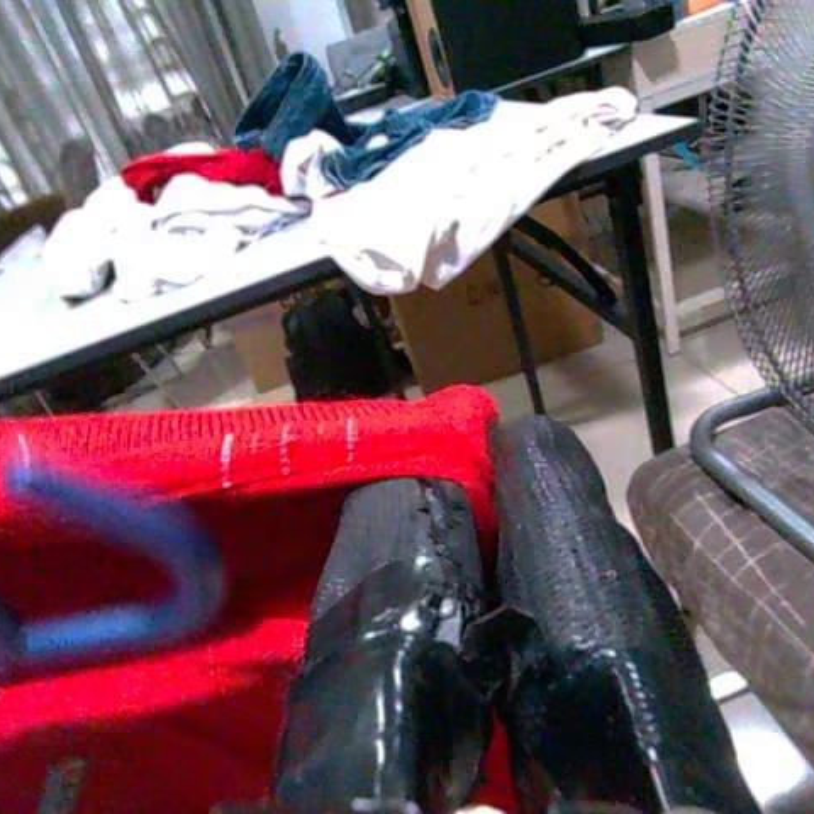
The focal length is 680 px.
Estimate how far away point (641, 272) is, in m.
0.78
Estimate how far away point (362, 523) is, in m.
0.07
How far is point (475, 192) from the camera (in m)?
0.66
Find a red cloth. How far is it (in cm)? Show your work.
Pixel: (243, 168)
Endpoints: (124, 179), (278, 169)
Size in pixels = √((278 − 124)² + (179 − 169)²) = 154 px
Real size ≈ 18.7 cm
Distance from the camera = focal length × real size ÷ size in pixels = 680 × 18.7 ÷ 154 = 82.6 cm
